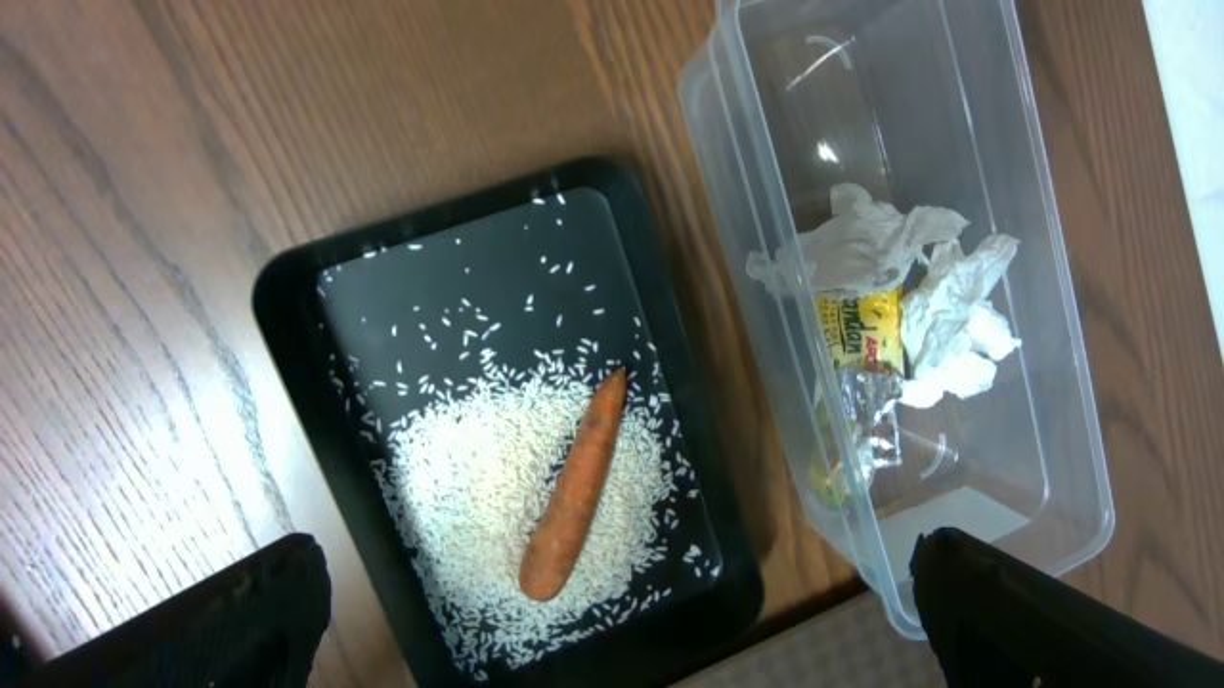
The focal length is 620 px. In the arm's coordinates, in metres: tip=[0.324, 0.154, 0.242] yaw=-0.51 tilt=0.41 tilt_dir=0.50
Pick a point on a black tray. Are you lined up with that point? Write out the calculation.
Black tray: at (350, 285)
Where the gripper would land: (509, 355)
Offset right in the image ~ -0.080 m
Offset up in the image ~ 0.037 m
Image right, in the arm's axes = (cos(yaw), sin(yaw)) = (cos(-0.51), sin(-0.51)) = (0.873, -0.488)
Image up, in the arm's axes = (-sin(yaw), cos(yaw)) = (0.488, 0.873)
Move = offset right * image right + offset up * image up = -0.080 * (0.873, -0.488) + 0.037 * (0.488, 0.873) = (-0.052, 0.071) m
Goal = tip + move = (0.324, 0.154) + (-0.052, 0.071) = (0.272, 0.225) m
Distance to move = sqrt((-0.052)**2 + 0.071**2) = 0.088 m
Lined up (within 0.02 m)? 0.088 >= 0.02, so no
